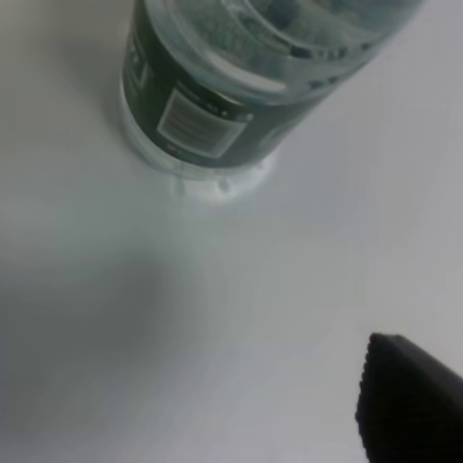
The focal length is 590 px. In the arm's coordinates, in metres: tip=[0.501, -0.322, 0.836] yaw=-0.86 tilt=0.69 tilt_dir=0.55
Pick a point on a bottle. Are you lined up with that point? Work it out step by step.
Bottle: pixel (223, 74)
Going straight down, the gripper lands at: (132, 387)
Error right in the picture ≈ 0.009 m
Error up in the picture ≈ 0.065 m
Picture right, in the arm's axes = (cos(yaw), sin(yaw)) = (cos(-0.86), sin(-0.86)) = (0.652, -0.758)
Picture up, in the arm's axes = (-sin(yaw), cos(yaw)) = (0.758, 0.652)
Move = error right × picture right + error up × picture up = 0.009 × (0.652, -0.758) + 0.065 × (0.758, 0.652) = (0.055, 0.036) m
New position = tip + move = (0.501, -0.322) + (0.055, 0.036) = (0.556, -0.286) m
Distance to move = √(0.055² + 0.036²) = 0.066 m
Lined up (within 0.02 m)? 0.066 ≥ 0.02, so no
